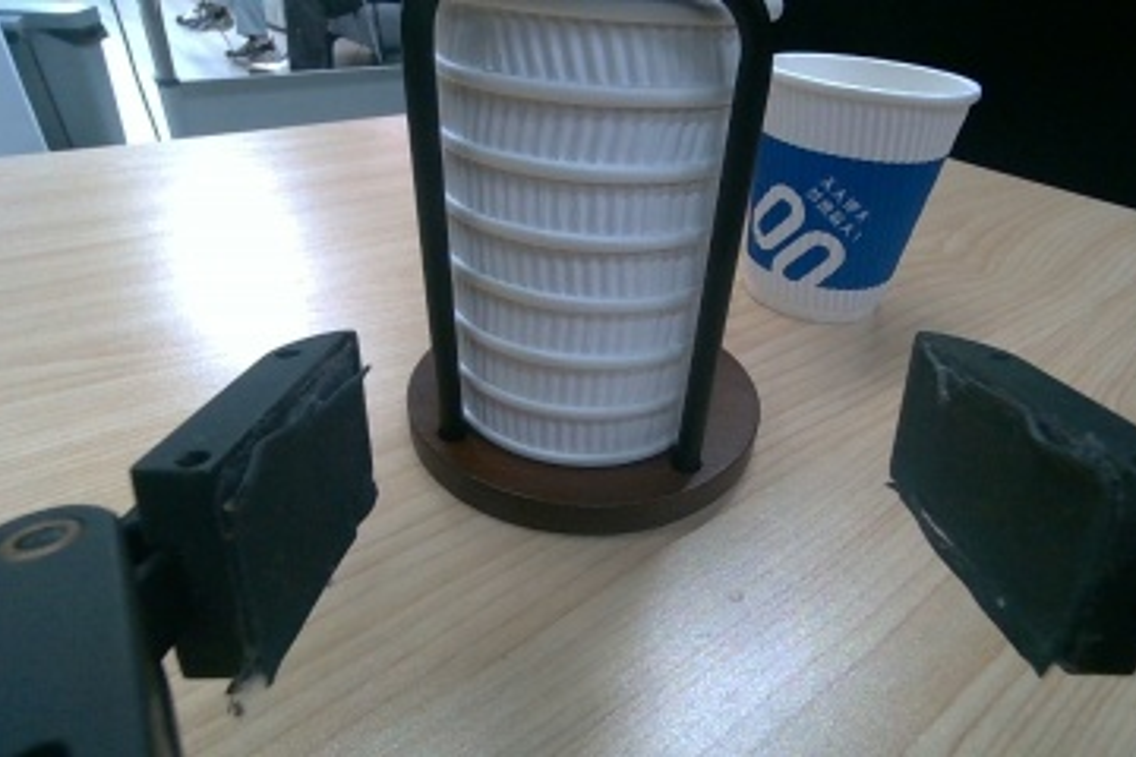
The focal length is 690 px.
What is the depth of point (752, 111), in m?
0.13
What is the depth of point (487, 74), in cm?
13.4
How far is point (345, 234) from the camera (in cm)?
32.8
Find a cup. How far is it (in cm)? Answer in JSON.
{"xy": [866, 115], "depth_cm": 22.8}
